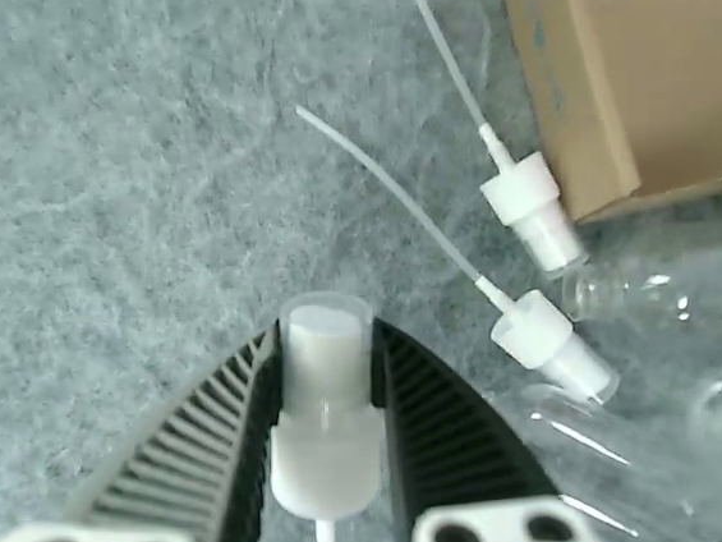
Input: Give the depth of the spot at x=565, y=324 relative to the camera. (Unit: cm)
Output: roughly 19.0 cm
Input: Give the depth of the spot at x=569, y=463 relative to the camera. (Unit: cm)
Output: roughly 19.3 cm
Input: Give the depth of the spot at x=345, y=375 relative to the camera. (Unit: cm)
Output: roughly 12.3 cm
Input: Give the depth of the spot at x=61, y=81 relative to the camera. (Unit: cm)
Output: roughly 21.5 cm
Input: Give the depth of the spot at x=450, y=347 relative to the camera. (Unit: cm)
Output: roughly 19.8 cm
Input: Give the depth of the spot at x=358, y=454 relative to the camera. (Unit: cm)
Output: roughly 13.1 cm
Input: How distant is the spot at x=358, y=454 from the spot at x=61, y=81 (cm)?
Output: roughly 17.9 cm
